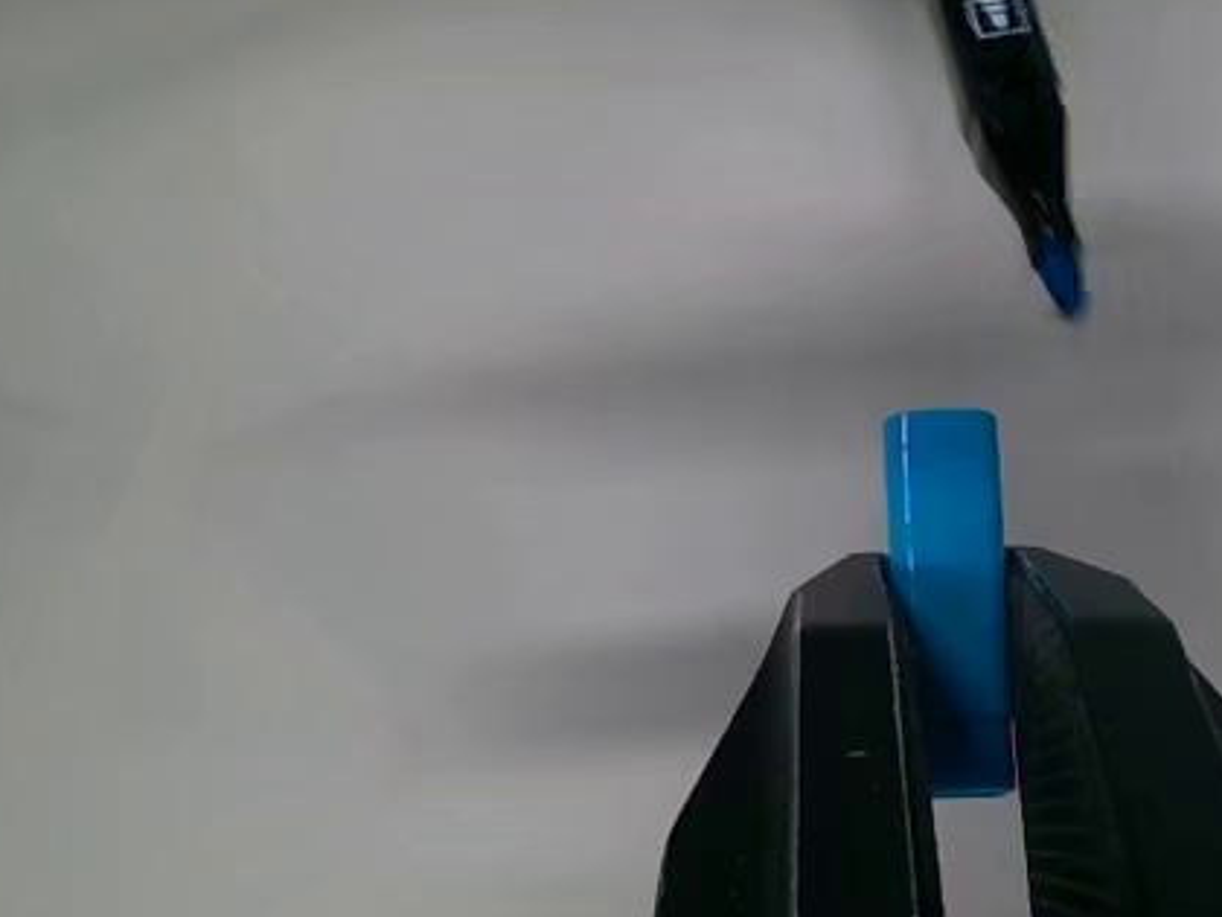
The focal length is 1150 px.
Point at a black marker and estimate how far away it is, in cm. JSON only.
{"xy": [1011, 103], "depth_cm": 19.0}
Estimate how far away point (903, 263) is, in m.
0.191
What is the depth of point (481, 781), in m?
0.148
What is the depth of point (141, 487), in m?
0.153
